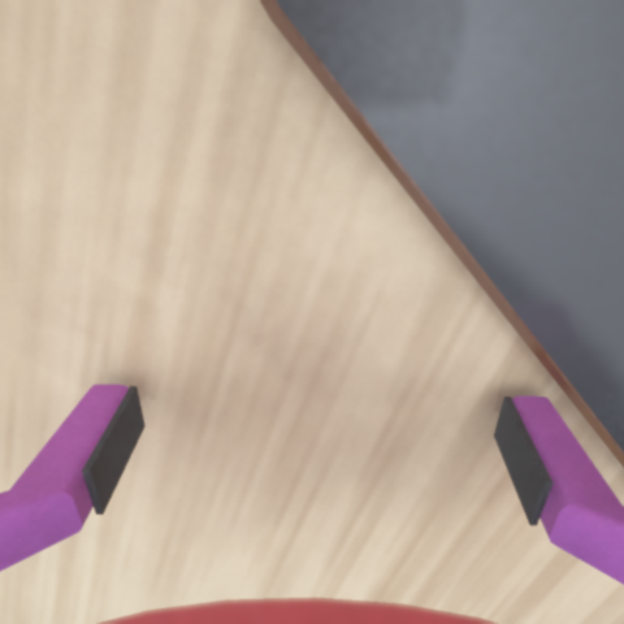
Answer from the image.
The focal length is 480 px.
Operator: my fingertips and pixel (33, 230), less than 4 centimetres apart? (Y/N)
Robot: N
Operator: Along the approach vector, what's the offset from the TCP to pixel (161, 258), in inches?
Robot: 0.3
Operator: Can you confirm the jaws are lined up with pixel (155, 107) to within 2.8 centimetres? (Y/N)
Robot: N
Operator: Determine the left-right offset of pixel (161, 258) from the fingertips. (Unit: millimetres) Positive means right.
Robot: -29
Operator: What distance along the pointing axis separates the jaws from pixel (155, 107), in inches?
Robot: 0.3
